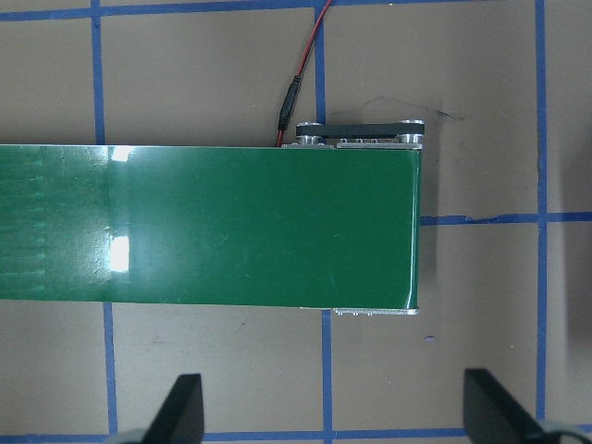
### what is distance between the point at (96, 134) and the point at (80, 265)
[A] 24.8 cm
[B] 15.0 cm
B

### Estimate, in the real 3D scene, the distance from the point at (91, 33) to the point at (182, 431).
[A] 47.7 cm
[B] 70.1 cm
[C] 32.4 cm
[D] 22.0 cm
A

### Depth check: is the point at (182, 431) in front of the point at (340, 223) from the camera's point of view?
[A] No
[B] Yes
B

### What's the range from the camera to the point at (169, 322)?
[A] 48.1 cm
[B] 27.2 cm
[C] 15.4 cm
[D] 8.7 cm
A

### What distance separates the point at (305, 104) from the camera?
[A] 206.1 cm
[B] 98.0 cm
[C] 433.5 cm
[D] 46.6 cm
D

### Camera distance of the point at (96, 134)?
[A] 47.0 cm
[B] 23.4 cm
A

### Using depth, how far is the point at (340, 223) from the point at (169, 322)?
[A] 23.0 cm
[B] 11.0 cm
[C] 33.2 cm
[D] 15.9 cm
A

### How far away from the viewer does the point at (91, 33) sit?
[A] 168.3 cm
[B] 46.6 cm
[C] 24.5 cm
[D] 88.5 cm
B

